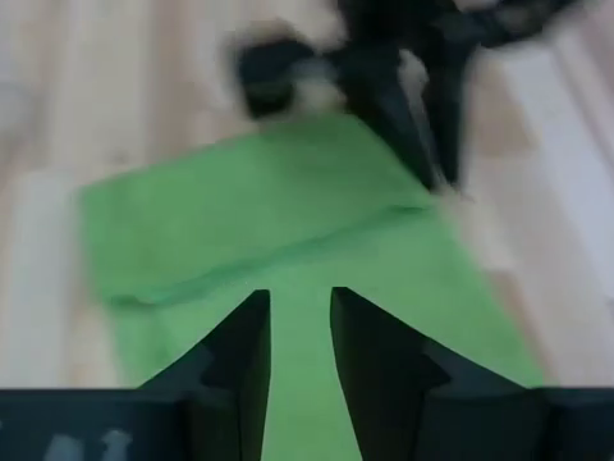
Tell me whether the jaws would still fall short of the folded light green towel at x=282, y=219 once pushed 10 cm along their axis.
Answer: yes
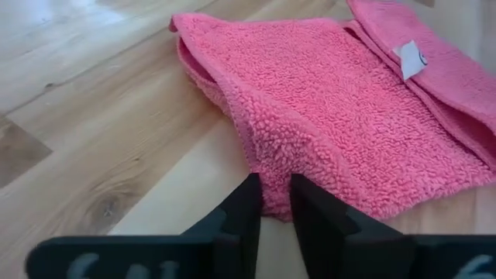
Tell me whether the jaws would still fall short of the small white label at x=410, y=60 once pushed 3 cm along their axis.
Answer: yes
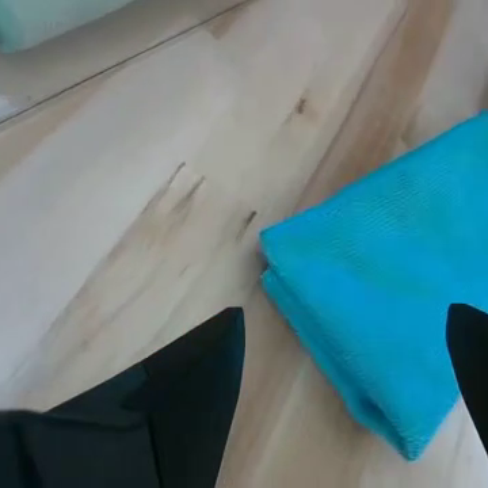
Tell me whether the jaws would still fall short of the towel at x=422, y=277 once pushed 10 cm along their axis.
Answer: no
